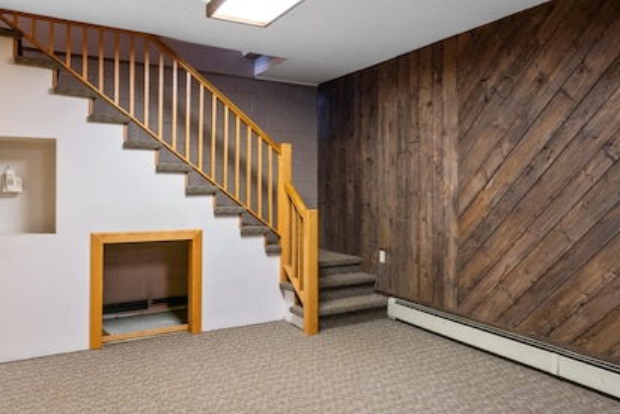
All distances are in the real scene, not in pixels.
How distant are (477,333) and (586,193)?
126 cm

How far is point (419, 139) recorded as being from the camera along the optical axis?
161 inches

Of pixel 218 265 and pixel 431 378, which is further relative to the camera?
pixel 218 265

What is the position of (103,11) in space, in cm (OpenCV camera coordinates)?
(-142, -136, 327)

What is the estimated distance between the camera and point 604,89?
2.65 metres

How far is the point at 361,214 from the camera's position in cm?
483

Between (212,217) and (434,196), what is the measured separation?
188 centimetres

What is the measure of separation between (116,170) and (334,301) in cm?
211

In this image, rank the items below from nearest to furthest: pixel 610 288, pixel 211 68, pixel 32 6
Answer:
pixel 610 288
pixel 32 6
pixel 211 68

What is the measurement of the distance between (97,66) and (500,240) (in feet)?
12.8

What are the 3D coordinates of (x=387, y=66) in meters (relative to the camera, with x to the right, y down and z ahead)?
(0.75, -1.36, 4.43)

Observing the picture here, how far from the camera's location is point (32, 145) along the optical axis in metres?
3.79

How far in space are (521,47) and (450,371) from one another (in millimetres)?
2241

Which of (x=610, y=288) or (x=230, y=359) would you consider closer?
(x=610, y=288)

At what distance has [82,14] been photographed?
3339 millimetres

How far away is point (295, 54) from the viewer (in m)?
4.24

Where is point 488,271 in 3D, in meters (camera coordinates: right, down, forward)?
(1.33, 0.48, 3.45)

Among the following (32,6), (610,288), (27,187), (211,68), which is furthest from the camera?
(211,68)

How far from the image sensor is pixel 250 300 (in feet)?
13.7

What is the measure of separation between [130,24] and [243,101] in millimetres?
1696

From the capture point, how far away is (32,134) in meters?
3.44

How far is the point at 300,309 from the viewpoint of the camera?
402 cm

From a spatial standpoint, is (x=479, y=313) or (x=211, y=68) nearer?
(x=479, y=313)
